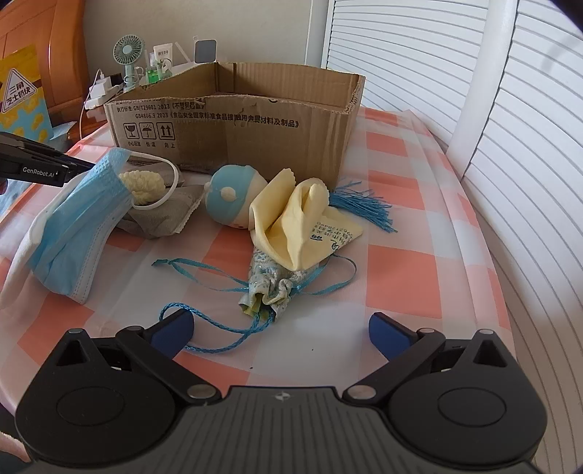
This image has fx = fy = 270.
Need depth of the blue tassel at (364, 208) from the camera.
A: 17.6 in
B: 8.8 in
B: 8.8 in
depth of the yellow cloth at (299, 219)
A: 6.0 in
B: 11.2 in
A: 6.0 in
Estimate how far from the lens the patterned drawstring pouch at (270, 288) is.
A: 11.6 in
B: 1.5 in
C: 5.9 in
D: 3.0 in
C: 5.9 in
Quick one: depth of the blue-and-white ball toy at (230, 197)?
A: 6.9 in
B: 4.5 in
A: 6.9 in
Kindly provide the distance between the blue-and-white ball toy at (230, 197) and the patterned drawstring pouch at (270, 288).
A: 4.3 in
B: 2.6 in
B: 2.6 in
Between the yellow cloth at (299, 219) and the blue tassel at (364, 208), what's the distance?
A: 10.8 in
B: 6.4 in
C: 3.8 in
C: 3.8 in
Range to the spot at pixel (300, 42)?
A: 31.7 in
B: 49.0 in
A: 31.7 in
